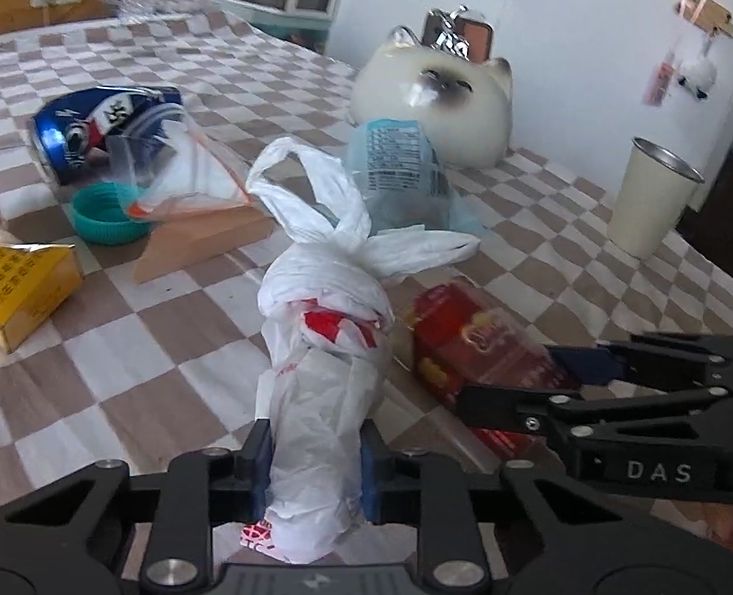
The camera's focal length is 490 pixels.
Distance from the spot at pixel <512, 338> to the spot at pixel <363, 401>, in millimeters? 108 mm
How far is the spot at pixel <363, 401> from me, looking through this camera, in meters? 0.145 m
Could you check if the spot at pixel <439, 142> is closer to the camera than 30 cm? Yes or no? no
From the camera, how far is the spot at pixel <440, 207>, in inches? 13.2 in
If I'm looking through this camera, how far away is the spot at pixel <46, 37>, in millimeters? 539 mm
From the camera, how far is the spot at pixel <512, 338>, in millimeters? 225 mm
